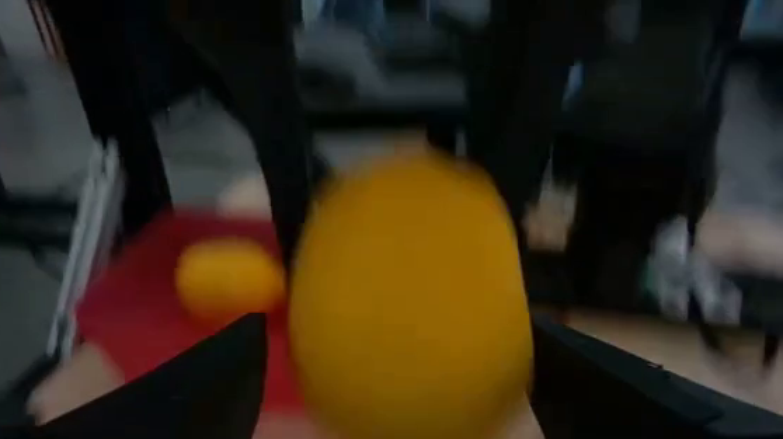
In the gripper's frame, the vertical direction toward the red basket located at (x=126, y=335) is down.
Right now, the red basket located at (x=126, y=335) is 19.2 cm from the gripper tips.
